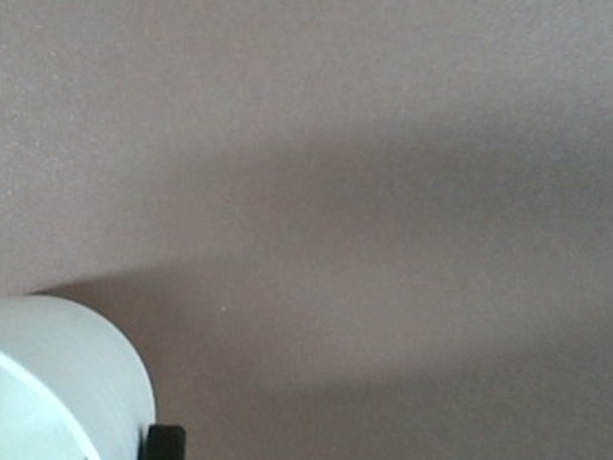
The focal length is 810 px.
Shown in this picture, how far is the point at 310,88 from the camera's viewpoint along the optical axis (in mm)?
202

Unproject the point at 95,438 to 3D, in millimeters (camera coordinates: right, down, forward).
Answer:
(-33, 33, 125)

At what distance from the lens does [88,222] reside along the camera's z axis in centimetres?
19.8

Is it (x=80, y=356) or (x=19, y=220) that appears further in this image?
(x=19, y=220)

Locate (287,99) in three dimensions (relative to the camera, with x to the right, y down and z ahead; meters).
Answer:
(-0.005, -0.033, 0.201)

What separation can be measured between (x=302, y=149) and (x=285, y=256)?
27mm

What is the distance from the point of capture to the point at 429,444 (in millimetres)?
212

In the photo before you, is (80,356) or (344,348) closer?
(80,356)

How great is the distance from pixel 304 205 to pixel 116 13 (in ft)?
0.220

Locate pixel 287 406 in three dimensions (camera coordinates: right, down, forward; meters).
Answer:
(-0.005, 0.044, 0.208)

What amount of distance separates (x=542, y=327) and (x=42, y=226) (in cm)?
12.7

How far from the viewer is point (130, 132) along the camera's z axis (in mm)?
198

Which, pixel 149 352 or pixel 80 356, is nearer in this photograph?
pixel 80 356

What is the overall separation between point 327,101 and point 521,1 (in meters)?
0.054

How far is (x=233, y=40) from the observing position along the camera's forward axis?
19.9 centimetres

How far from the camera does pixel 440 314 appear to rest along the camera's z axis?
0.210 metres

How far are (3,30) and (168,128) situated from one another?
48 mm

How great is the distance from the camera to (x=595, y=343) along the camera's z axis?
21.5 centimetres

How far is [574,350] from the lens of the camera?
0.703 feet

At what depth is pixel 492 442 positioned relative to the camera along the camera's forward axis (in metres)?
0.214

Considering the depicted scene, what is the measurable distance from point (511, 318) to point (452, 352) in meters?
0.017
